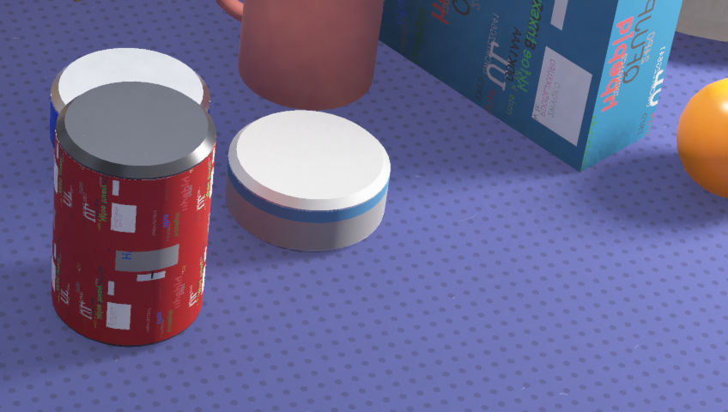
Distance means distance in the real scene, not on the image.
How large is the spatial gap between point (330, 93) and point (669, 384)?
10.58 inches

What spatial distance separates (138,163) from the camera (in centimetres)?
91.5

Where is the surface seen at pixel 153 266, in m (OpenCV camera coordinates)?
(-0.098, 0.028, 0.948)

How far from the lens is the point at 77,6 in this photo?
3.967ft

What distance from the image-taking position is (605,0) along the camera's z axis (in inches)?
42.15

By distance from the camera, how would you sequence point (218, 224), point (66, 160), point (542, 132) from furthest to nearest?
1. point (542, 132)
2. point (218, 224)
3. point (66, 160)

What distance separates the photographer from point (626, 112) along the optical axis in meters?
1.136

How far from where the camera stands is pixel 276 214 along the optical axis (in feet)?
3.399

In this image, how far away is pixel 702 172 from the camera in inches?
43.56

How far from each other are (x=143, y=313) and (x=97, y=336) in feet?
0.091

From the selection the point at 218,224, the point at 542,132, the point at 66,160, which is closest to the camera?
the point at 66,160

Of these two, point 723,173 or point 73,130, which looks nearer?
point 73,130

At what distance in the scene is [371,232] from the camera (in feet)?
3.490

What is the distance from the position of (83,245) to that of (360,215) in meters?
0.164

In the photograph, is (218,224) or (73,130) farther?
(218,224)

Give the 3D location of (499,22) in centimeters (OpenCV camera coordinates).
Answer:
(7.5, -10.2, 113.5)

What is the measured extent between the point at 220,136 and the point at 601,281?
226 mm

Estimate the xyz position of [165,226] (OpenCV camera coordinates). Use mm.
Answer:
(-91, 9, 936)

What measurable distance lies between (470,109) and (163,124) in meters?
0.277

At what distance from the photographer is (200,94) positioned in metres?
1.092

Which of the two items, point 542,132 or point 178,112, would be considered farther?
point 542,132

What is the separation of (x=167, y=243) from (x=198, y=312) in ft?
0.217

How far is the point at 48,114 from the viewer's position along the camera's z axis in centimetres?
112.2
